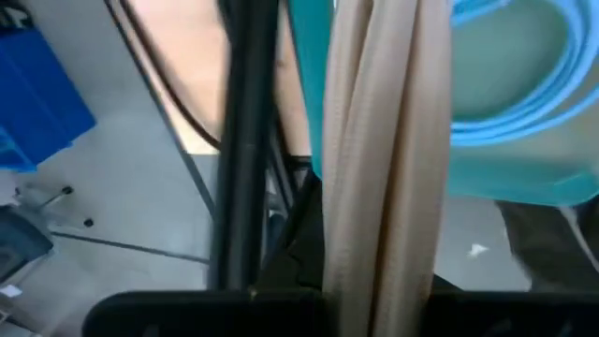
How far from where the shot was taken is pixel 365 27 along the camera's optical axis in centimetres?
6.8

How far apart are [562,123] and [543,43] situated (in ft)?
0.202

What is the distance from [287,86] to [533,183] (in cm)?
22.9

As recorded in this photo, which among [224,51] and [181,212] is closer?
[224,51]

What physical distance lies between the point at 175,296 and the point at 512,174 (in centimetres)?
29.3

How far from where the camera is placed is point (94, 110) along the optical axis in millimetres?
1504

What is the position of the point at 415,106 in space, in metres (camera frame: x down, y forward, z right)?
(-0.013, 0.060, 0.023)

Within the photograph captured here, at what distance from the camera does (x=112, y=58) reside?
1.224 meters

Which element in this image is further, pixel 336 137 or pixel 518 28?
pixel 518 28

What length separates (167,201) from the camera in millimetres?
1807

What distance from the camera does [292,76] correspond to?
0.275 metres

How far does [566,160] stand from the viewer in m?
0.235

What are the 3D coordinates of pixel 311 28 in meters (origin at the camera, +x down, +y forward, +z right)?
(-0.108, 0.228, 0.007)

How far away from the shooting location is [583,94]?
203 millimetres

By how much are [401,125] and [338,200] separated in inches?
0.78

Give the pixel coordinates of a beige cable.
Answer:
(384, 168)

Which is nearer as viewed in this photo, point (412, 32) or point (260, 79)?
point (412, 32)

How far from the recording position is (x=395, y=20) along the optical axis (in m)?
0.061
